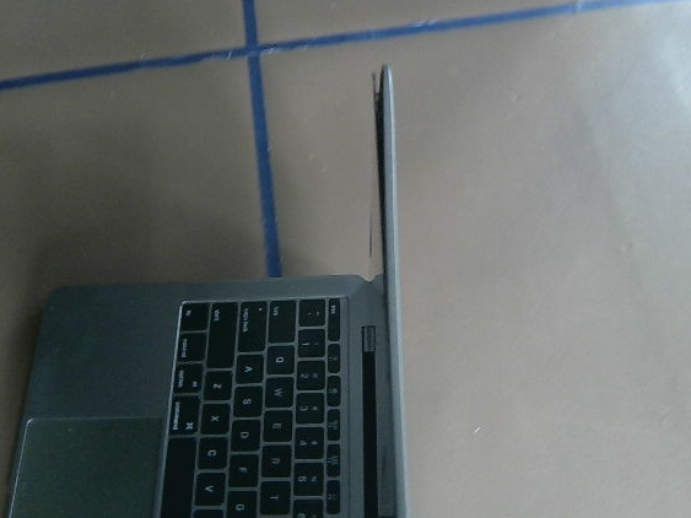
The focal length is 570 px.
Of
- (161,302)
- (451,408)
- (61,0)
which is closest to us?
(451,408)

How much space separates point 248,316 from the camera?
0.37m

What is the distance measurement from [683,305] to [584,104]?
16.2cm

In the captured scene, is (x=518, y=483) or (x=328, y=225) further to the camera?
(x=328, y=225)

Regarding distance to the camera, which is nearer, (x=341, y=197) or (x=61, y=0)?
(x=341, y=197)

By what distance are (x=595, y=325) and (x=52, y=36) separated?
0.47 meters

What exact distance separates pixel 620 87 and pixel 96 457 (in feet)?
1.45

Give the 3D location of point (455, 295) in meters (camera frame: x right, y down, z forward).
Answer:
(0.073, 0.024, 0.377)

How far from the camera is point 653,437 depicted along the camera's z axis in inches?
13.42

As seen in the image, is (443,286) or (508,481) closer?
(508,481)

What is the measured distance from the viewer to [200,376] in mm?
356

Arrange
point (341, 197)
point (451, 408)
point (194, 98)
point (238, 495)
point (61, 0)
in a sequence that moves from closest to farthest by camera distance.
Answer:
point (238, 495)
point (451, 408)
point (341, 197)
point (194, 98)
point (61, 0)

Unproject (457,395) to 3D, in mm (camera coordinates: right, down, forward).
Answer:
(69, 85, 354)

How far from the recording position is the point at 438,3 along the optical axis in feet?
1.52

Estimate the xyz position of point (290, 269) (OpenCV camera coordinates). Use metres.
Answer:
(-0.037, 0.007, 0.388)

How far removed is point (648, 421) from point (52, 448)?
36.0 centimetres

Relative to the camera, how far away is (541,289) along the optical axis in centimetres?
37.6

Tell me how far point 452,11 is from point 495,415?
31.7 centimetres

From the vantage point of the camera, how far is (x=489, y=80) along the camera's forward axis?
435 millimetres

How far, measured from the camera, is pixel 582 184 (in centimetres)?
40.2

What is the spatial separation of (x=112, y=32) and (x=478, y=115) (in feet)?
0.99

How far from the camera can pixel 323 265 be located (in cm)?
38.7

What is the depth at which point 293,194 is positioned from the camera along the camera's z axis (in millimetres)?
407
